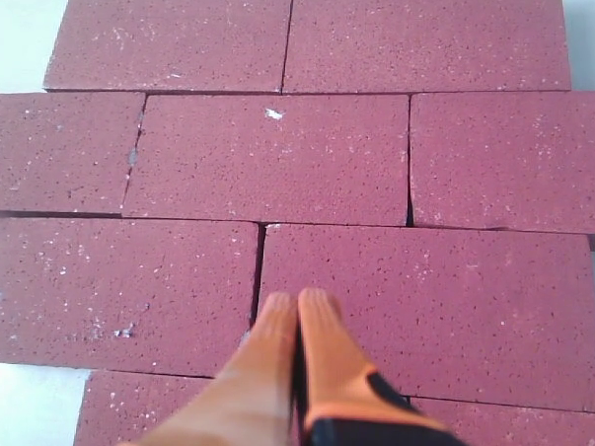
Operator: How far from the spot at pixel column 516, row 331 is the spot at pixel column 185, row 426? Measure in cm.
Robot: ~32.7 cm.
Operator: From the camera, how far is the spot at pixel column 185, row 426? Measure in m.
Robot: ~0.066 m.
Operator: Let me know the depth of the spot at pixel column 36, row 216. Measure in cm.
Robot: ~44.0 cm.
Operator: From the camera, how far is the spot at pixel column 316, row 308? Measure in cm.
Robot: ~10.5 cm.
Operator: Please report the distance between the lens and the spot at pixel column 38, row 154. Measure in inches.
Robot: ~17.7 in.
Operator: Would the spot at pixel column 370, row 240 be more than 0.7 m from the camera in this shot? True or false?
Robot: False.
